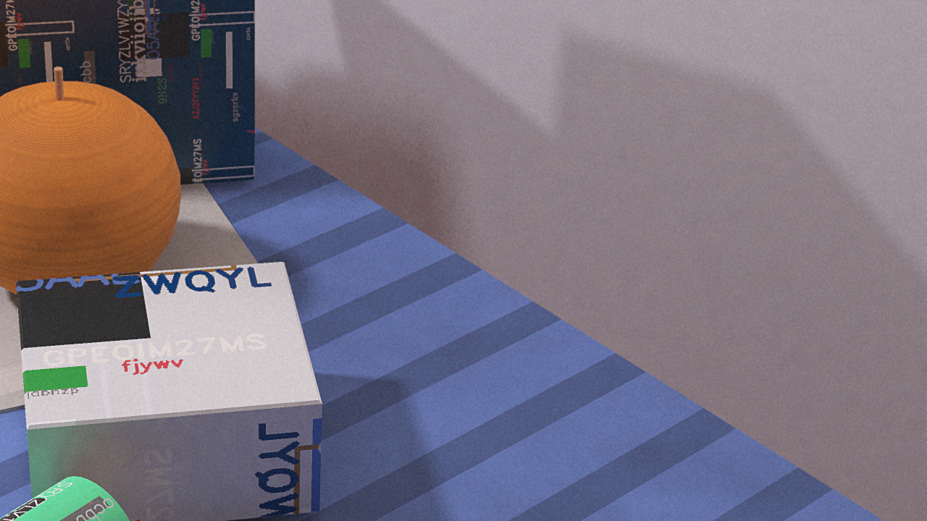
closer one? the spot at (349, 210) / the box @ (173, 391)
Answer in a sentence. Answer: The box @ (173, 391) is closer.
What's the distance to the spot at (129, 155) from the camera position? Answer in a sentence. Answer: Its depth is about 61.7 centimetres.
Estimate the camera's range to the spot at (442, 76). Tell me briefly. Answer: 113.7 centimetres from the camera.
